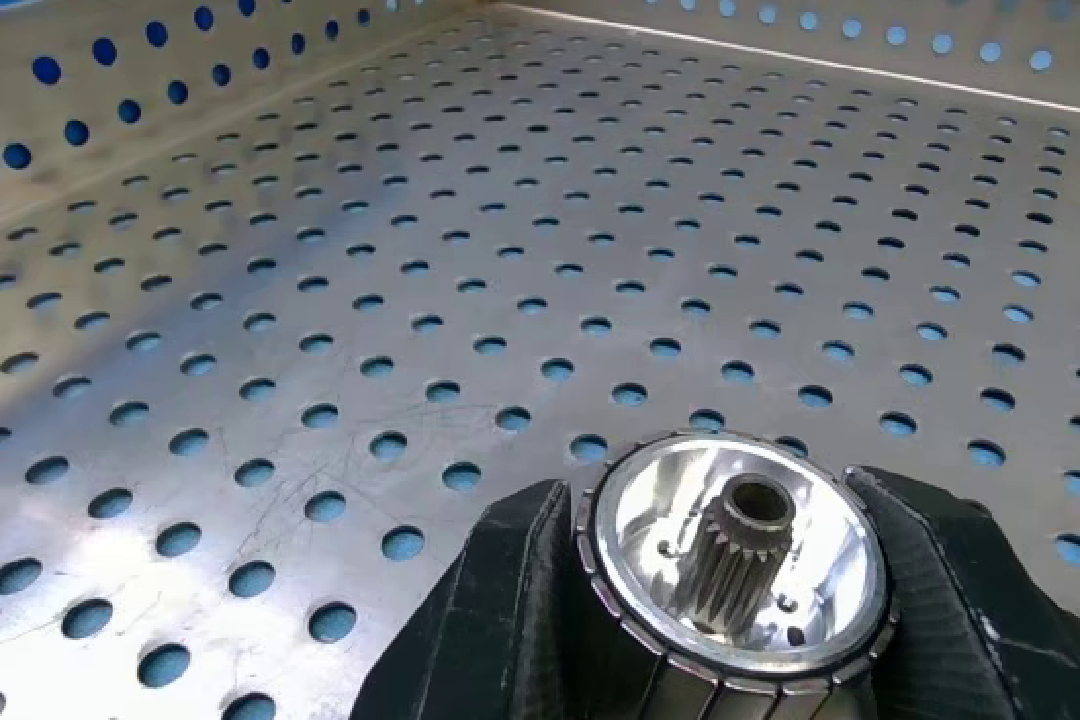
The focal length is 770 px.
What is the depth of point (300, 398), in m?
0.140
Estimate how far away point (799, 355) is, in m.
0.155
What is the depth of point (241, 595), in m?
0.110
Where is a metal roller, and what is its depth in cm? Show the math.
Position in the image: (732, 605)
Edges: (576, 607), (894, 621)
Span in the image = sqrt((894 - 576)^2 + (621 - 607)^2) = 318 px
Real span: about 3.4 cm
Distance = focal length * real span / span in the image = 770 * 3.4 / 318 = 8.2 cm
